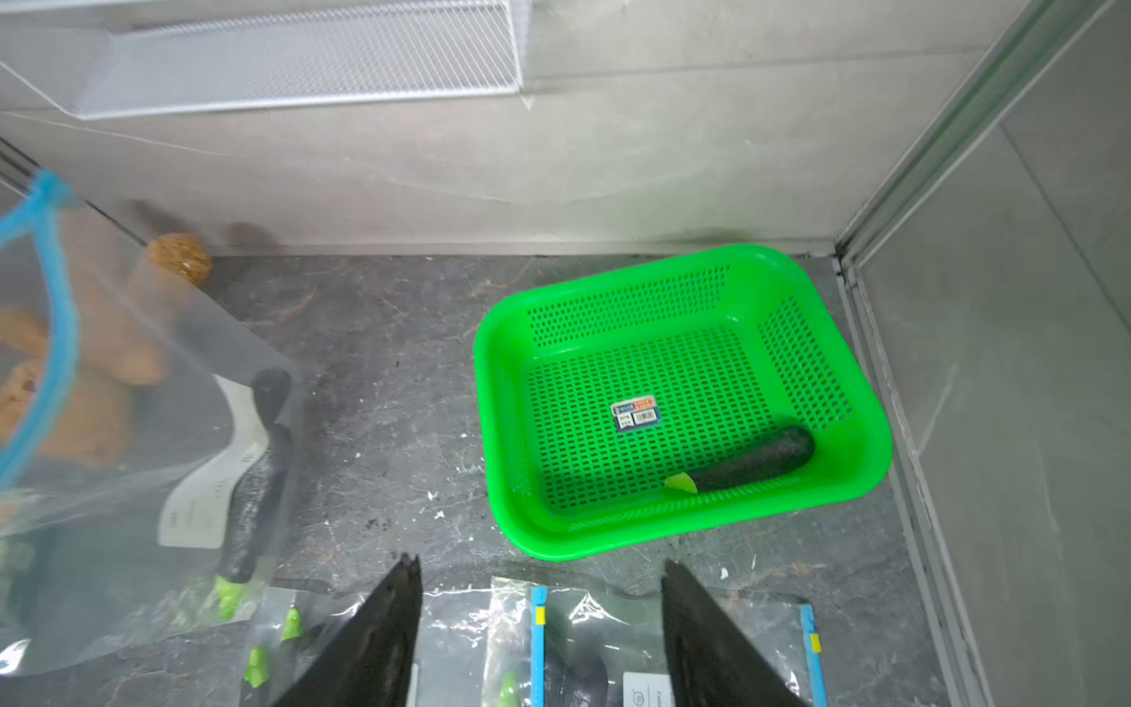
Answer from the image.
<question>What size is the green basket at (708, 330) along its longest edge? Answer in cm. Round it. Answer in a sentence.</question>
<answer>The maximum extent of the green basket at (708, 330) is roughly 38 cm.</answer>
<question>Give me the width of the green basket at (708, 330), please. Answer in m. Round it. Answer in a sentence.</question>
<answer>The green basket at (708, 330) has a width of 0.26 m.</answer>
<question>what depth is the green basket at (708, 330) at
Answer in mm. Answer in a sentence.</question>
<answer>The green basket at (708, 330) sits 517 mm from the camera.</answer>
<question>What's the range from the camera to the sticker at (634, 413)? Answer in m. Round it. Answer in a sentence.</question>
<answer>The range from the camera to the sticker at (634, 413) is 0.48 m.</answer>
